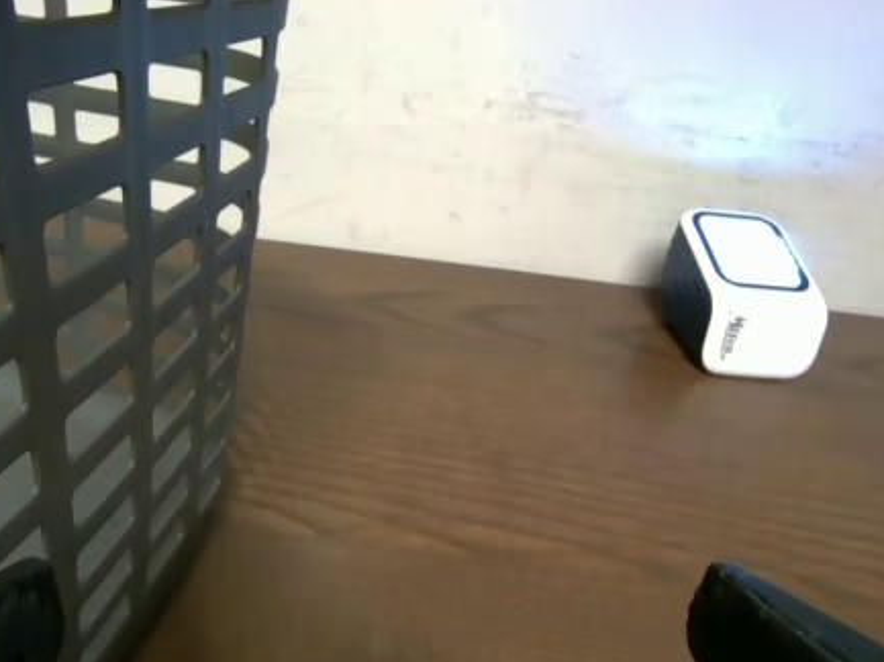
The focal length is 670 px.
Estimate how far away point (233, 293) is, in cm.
23.9
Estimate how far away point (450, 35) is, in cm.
52.2
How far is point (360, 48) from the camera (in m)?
0.54
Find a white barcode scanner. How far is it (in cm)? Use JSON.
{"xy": [742, 297], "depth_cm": 45.4}
